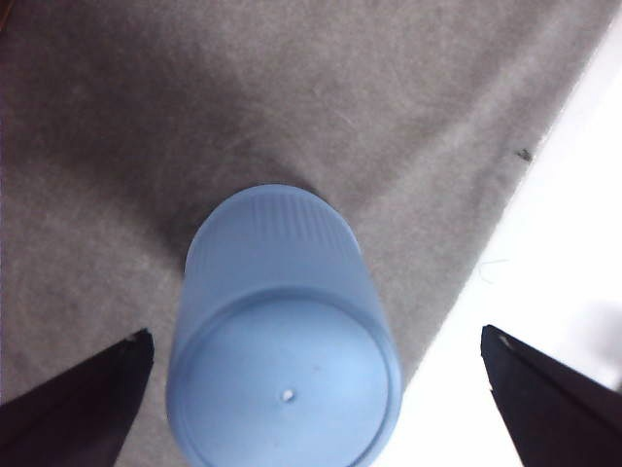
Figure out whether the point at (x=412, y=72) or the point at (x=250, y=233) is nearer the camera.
The point at (x=250, y=233).
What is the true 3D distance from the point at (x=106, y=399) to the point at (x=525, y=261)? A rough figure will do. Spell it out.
Twenty-two centimetres.
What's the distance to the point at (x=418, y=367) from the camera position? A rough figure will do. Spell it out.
Twenty-five centimetres.
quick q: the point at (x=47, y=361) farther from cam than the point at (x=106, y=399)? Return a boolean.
True
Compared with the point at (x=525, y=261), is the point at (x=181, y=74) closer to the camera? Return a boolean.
True
